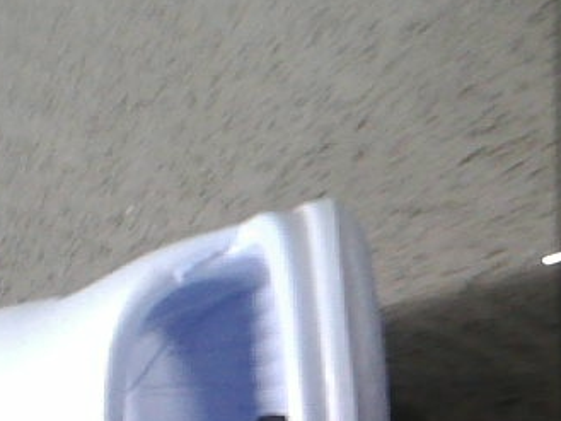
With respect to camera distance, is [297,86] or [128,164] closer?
[297,86]

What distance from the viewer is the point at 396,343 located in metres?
0.249

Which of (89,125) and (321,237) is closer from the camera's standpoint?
(321,237)

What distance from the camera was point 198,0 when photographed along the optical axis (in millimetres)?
419

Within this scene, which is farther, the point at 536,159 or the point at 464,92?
the point at 464,92

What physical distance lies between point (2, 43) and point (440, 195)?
1.343 ft

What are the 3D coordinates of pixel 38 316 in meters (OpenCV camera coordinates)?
(-0.045, 0.020, 0.160)

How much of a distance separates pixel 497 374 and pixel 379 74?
0.415ft

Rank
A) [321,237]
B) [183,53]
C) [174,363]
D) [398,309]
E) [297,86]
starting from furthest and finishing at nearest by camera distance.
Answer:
[183,53] → [297,86] → [398,309] → [174,363] → [321,237]

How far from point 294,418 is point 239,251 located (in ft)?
0.108

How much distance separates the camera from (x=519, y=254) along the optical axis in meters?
0.232

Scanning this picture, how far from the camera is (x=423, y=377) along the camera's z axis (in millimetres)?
238

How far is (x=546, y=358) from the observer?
214 mm

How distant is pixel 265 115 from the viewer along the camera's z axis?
0.343m

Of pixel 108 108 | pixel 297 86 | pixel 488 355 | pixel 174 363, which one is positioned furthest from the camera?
pixel 108 108

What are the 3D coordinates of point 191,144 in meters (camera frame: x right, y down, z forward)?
(-0.039, -0.029, 0.371)

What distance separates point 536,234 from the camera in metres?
0.231

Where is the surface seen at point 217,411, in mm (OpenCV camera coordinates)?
(-10, 33, 138)

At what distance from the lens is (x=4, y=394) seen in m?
0.147

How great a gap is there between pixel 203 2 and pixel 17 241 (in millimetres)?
157

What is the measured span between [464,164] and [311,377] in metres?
0.169

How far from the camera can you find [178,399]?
14.0cm

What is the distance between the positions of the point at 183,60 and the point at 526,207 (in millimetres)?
216
